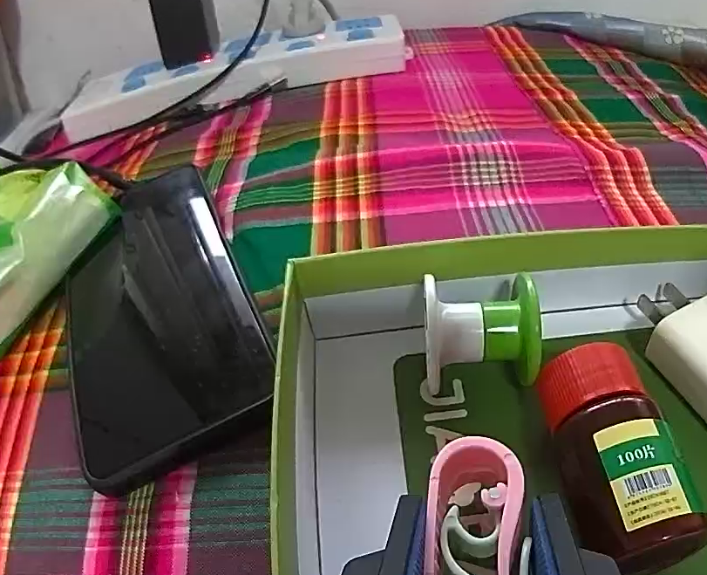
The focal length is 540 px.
(1) What is the depth value of point (x=306, y=434) in millimetres?
Solution: 141
(2) What is the depth value of point (x=511, y=150) in millimetres?
Solution: 243
(3) What is the depth value of point (x=110, y=281) in millimetres?
Solution: 211
(4) What is the depth value of point (x=699, y=41) in millimetres?
Solution: 331
(5) What is the depth value of point (x=611, y=400) in millimetres?
Solution: 113
(6) What is the depth value of point (x=462, y=100) in millimetres?
Solution: 310
